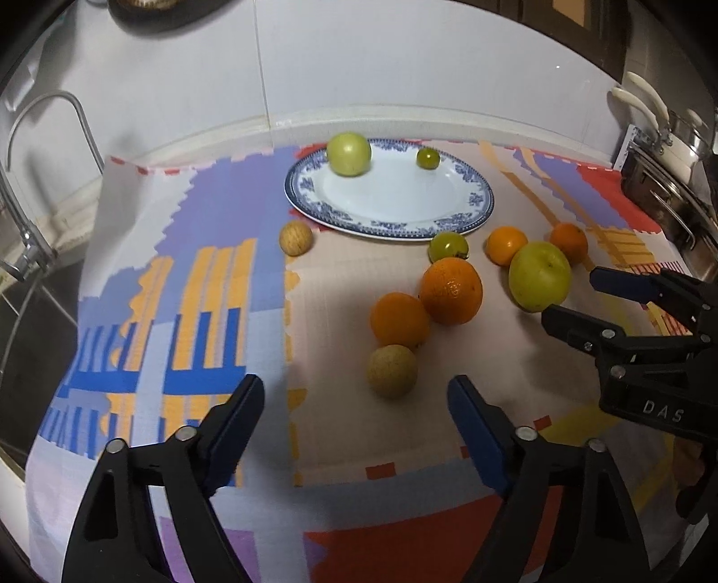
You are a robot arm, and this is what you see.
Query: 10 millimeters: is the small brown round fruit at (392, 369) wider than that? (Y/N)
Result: Y
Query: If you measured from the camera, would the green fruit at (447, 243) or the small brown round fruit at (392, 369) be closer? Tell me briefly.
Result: the small brown round fruit
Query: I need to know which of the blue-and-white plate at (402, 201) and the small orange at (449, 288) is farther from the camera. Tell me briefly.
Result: Probably the blue-and-white plate.
